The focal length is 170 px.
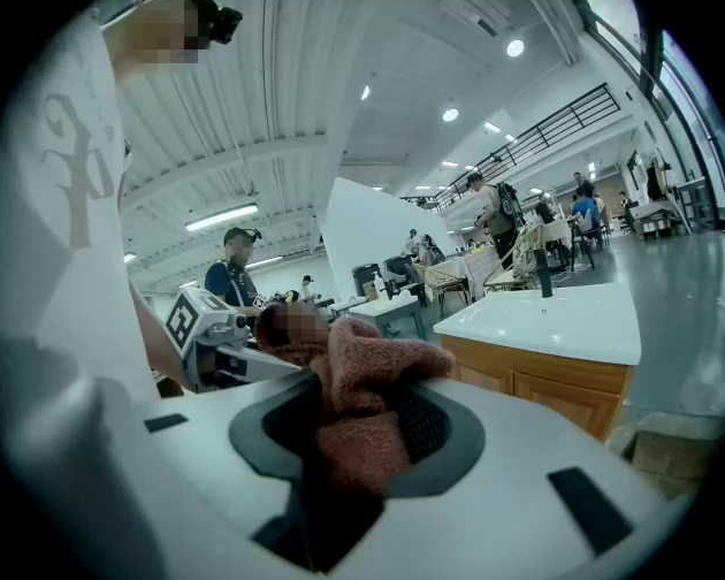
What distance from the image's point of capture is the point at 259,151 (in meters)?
1.475

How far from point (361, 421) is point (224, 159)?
98.43 inches

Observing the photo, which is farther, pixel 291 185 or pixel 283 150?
pixel 291 185

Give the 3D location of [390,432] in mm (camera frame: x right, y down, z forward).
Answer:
(14, 69, 70)

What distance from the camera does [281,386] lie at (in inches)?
2.68

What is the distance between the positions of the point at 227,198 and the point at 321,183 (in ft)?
5.052

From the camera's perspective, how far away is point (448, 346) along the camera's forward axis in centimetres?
60.7

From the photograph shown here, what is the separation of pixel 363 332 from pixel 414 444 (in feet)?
0.209

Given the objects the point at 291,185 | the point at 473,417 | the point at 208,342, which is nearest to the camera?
the point at 473,417

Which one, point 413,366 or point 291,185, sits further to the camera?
point 291,185

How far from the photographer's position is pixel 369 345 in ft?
0.265

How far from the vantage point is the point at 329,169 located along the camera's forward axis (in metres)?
2.156

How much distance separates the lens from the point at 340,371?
77 millimetres

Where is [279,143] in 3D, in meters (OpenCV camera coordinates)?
(-0.970, -1.704, 1.543)

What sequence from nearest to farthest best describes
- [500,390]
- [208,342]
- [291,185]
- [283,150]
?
[208,342] → [500,390] → [283,150] → [291,185]

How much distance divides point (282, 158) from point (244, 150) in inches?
21.63

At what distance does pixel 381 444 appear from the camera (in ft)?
0.211

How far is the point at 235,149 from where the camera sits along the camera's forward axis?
1367 mm

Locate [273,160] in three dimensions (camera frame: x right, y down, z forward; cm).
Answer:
(-117.4, -170.3, 182.4)

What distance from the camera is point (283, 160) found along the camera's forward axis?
1.901 metres

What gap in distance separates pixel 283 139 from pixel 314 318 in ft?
8.103

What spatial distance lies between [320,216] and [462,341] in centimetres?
365.3
